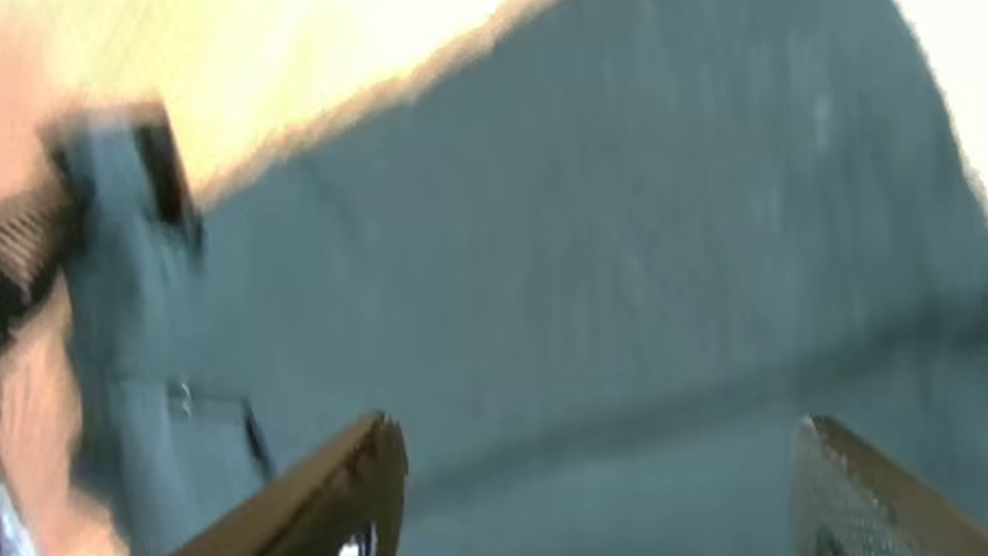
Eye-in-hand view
### How far forward, along the gripper's axis, is the grey garment at pixel column 635, row 250 from the tips of the jaws?
(A) 0.166 meters
(B) 0.057 meters
(C) 0.097 meters
A

### Exercise: find the lateral displacement from the fingertips to the grey garment at pixel column 635, row 250.
0.015 meters to the right

